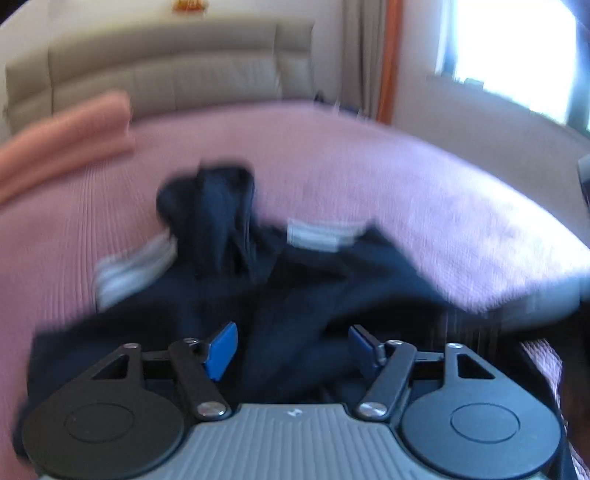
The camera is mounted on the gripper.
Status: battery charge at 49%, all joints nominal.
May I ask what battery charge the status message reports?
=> The reported battery charge is 49%.
Could you estimate how far the spot at (x=298, y=65) is from the camera? Tell me briefly.
=> Roughly 1386 millimetres from the viewpoint.
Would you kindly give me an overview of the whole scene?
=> The view shows a bedroom with a bed that has a padded headboard and a pinkish cover, with a dark garment lying on top. A bright window is at the upper right with curtains near the corner, and the black and grey gripper fills the bottom of the view.
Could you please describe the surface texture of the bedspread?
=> The bedspread has a fine ribbed texture with thin parallel lines.
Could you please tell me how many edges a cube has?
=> A cube has 12 edges.
The spot at (x=358, y=154) and the spot at (x=318, y=221): which is further from the camera? Tell me briefly.
=> The spot at (x=358, y=154), I'd say.
Out of the orange curtain seen at (x=388, y=55) and the spot at (x=402, y=177), which one is the farther away? Tell me briefly.
=> The orange curtain seen at (x=388, y=55), it's more distant.
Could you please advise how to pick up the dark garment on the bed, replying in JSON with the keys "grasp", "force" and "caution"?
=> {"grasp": "pinch a raised fold of the fabric", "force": "gentle but firm", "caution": "lift slowly and avoid catching the bedspread underneath"}
